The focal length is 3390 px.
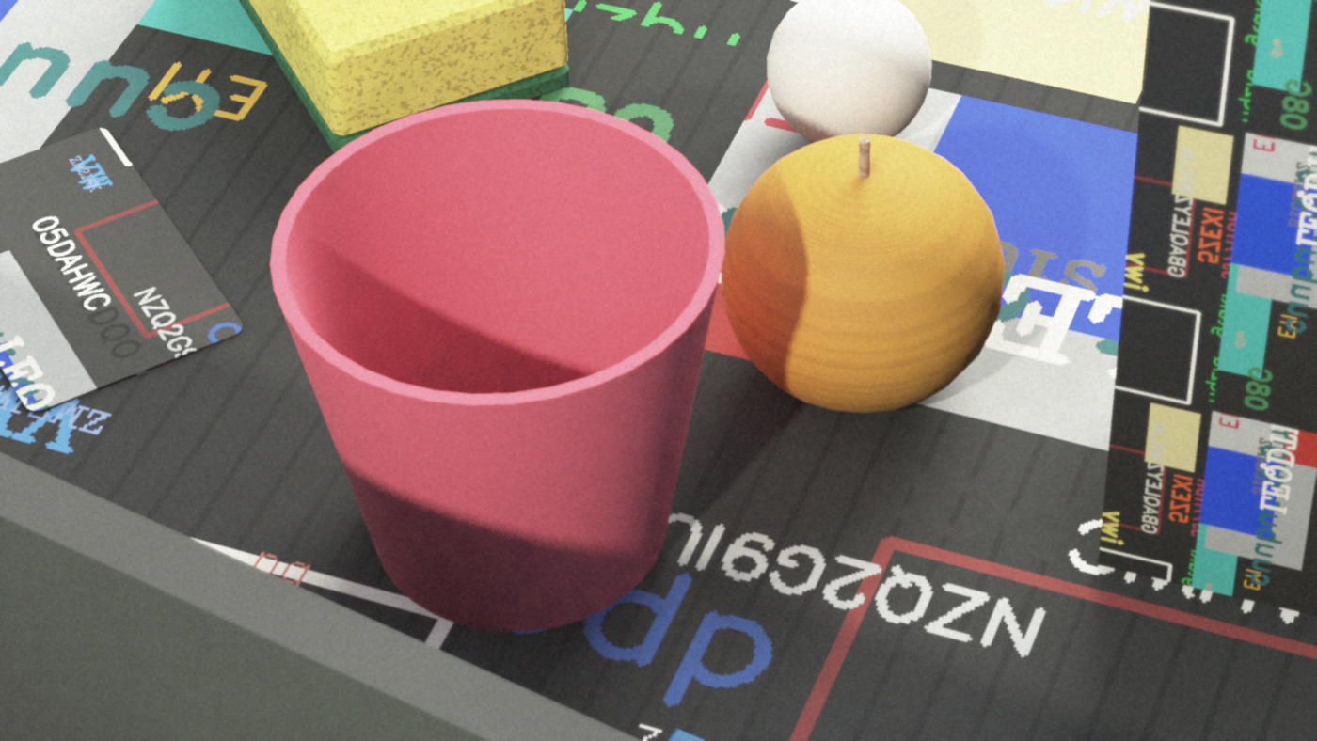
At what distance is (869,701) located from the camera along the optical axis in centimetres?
70.3

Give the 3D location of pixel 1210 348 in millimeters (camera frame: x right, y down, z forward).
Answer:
(110, -4, 674)

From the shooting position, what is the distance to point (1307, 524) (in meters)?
0.698

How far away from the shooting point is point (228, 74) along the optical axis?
0.856 meters

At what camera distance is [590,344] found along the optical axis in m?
0.745

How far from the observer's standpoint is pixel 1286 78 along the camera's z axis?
2.041 ft

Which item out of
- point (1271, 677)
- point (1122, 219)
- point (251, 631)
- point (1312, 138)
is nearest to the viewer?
point (251, 631)

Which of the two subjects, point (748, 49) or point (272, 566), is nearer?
point (272, 566)

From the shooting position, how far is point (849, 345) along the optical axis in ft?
2.387

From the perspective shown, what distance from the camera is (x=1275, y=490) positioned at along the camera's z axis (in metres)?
0.694

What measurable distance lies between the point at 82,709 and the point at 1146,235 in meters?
0.222

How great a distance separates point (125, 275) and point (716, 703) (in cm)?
19.3

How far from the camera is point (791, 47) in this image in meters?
0.807

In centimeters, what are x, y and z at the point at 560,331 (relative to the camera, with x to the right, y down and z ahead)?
(-2.2, -0.9, 74.6)

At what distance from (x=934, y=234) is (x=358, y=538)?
0.464 feet

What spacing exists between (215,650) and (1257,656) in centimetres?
24.2

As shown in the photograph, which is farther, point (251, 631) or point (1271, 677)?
point (1271, 677)
